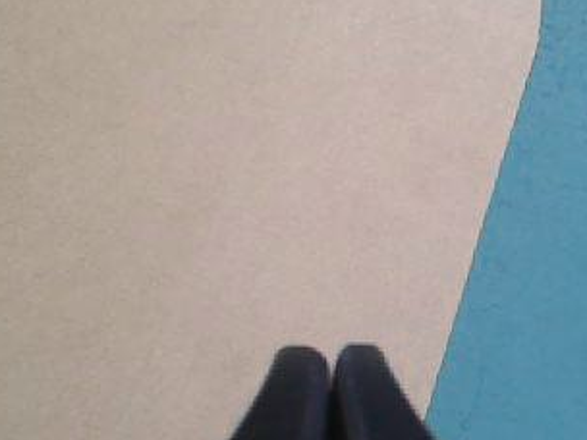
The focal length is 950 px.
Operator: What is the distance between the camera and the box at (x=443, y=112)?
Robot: 16.4 inches
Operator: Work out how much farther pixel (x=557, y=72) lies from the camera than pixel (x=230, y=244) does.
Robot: 2.4 inches
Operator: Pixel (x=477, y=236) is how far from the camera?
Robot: 15.4 inches
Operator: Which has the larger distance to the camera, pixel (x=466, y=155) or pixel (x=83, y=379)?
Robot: pixel (x=466, y=155)
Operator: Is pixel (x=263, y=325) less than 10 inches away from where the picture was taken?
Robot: nope
